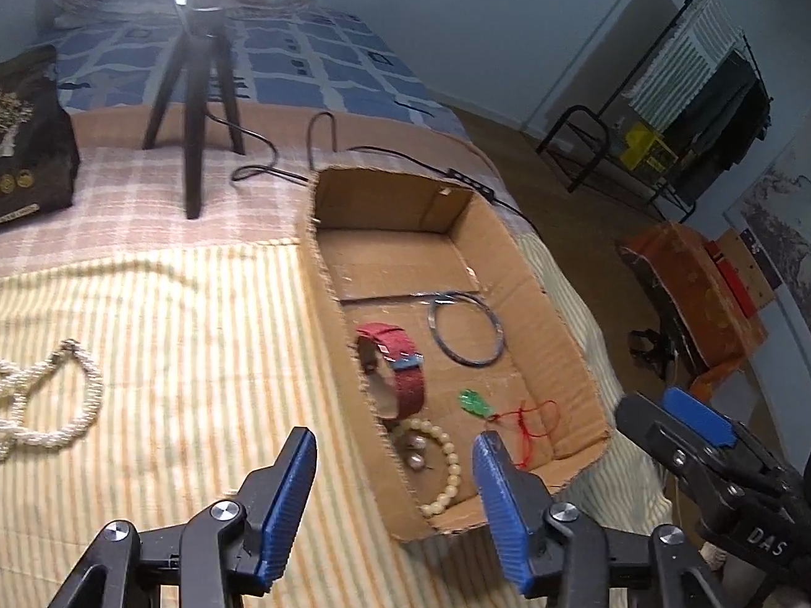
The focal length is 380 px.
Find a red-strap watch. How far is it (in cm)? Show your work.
Location: (402, 398)
Edge pixels: (379, 322), (409, 415)
Size in pixels = √((409 − 379)² + (415 − 322)²) = 98 px
Real size ≈ 5.5 cm
Distance = focal length × real size ÷ size in pixels = 380 × 5.5 ÷ 98 = 21.3 cm
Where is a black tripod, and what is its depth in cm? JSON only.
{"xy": [203, 44], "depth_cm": 19.8}
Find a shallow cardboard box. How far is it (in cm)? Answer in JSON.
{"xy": [378, 234], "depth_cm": 33.7}
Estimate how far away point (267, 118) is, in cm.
39.5
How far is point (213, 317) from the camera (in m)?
0.238
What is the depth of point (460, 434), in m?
0.260
